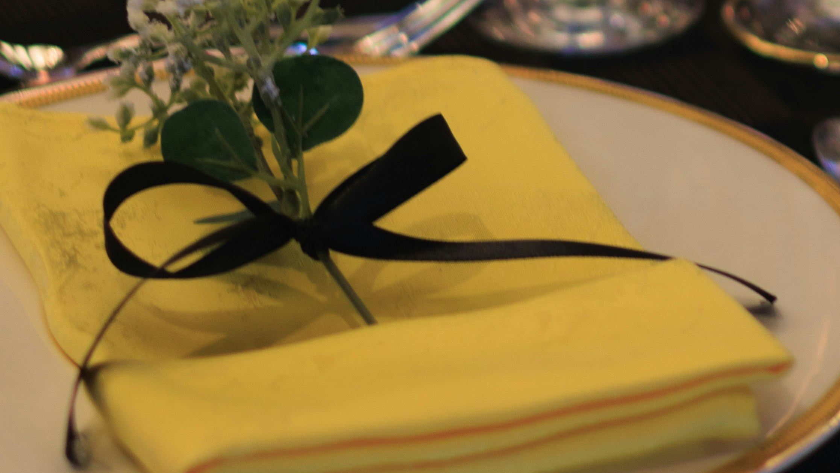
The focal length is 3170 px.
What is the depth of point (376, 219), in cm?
71.3
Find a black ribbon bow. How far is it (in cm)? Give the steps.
Position in the image: (320, 228)
Endpoints: (109, 256), (769, 294)
Size in pixels = sqrt((769 - 109)^2 + (294 - 256)^2) = 661 px
Real size: about 14.6 cm
Depth = focal length * real size / size in pixels = 3170 * 14.6 / 661 = 70.0 cm
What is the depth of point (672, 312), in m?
0.67
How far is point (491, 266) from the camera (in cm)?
70.5
